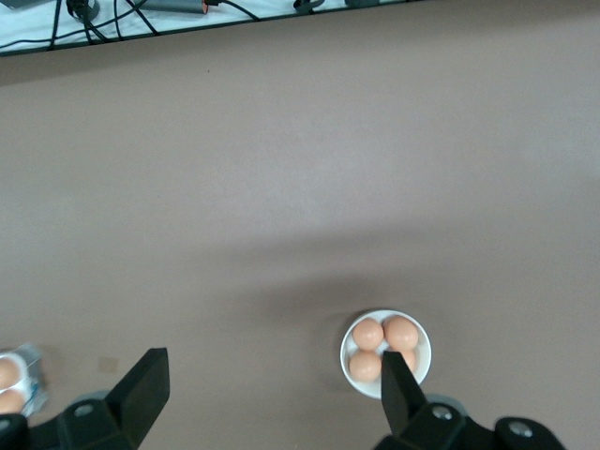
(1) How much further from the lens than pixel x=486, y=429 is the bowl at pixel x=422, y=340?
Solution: Approximately 38.6cm
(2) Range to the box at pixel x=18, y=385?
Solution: Approximately 49.9cm
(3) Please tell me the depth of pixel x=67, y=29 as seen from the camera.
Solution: Approximately 50.7cm
